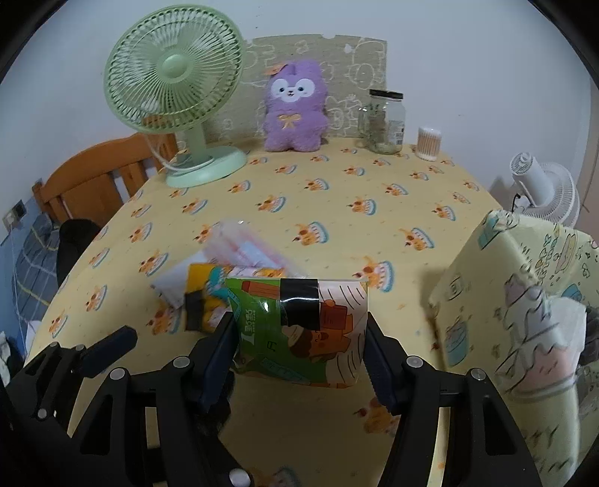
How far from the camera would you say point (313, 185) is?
1.071 feet

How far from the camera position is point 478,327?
0.300 feet

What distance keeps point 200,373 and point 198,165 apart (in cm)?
40.9

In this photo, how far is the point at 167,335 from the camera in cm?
16.2

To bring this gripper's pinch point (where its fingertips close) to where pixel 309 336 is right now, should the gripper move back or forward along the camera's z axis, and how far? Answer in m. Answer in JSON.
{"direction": "back", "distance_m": 0.029}

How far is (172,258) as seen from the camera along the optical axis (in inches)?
9.08

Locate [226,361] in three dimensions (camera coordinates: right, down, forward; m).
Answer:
(-0.031, 0.045, 0.089)

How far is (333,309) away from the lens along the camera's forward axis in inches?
4.00

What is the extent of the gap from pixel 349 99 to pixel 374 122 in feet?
0.415

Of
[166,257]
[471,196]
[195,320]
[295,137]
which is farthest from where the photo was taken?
[295,137]

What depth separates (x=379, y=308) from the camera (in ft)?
0.569

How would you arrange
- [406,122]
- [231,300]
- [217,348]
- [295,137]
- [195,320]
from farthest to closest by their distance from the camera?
[406,122] > [295,137] > [195,320] > [231,300] > [217,348]

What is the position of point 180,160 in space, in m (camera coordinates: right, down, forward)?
(-0.239, -0.198, 0.396)

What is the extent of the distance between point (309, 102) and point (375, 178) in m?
0.217

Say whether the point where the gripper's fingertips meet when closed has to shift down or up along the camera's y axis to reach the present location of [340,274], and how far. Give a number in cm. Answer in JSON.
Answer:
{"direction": "up", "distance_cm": 2.2}

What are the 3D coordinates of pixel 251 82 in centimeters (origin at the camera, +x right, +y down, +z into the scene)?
(-11.0, -42.1, 43.0)

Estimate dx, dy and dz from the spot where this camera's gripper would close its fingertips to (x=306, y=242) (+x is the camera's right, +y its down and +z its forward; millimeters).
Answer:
(7, -52, 106)

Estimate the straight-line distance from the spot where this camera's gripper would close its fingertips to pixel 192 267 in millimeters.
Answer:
89

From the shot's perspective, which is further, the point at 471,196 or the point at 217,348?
the point at 471,196

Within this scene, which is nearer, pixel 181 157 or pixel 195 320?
pixel 195 320

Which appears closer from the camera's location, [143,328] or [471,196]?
[143,328]

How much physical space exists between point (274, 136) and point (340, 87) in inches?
8.53

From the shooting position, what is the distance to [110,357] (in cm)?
9.4

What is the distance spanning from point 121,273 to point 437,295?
32.2 centimetres

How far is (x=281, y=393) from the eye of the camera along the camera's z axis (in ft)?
0.429

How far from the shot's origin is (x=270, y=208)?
28.8cm

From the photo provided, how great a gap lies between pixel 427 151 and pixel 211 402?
0.554m
